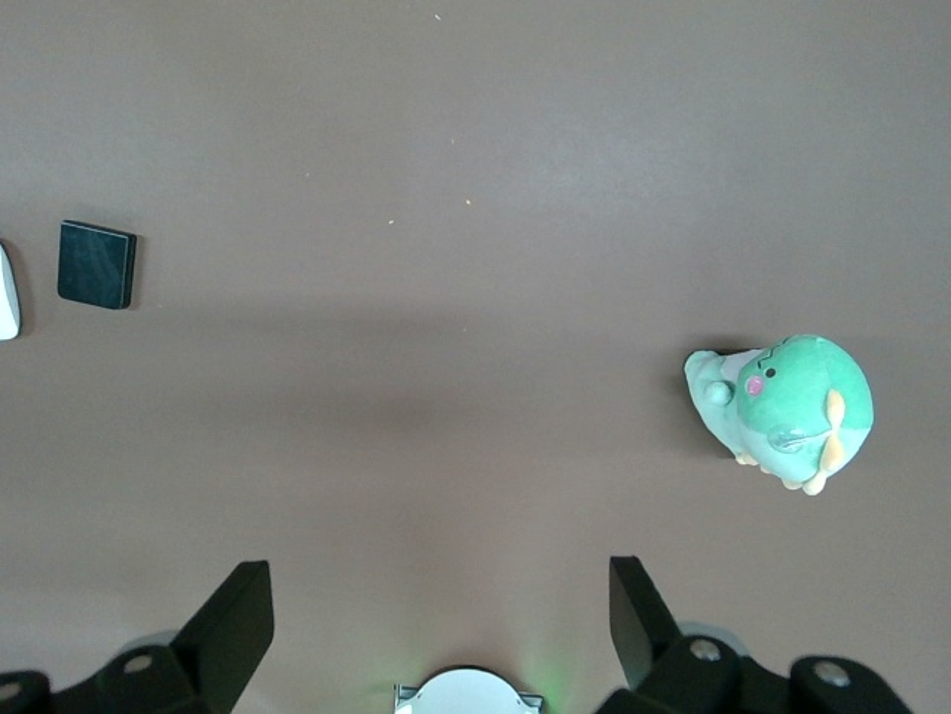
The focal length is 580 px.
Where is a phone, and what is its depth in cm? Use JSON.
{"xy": [97, 267], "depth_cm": 60.7}
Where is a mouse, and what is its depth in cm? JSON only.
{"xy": [8, 292], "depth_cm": 61.6}
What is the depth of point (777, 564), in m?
0.673
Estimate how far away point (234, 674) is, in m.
0.127
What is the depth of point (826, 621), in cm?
68.8
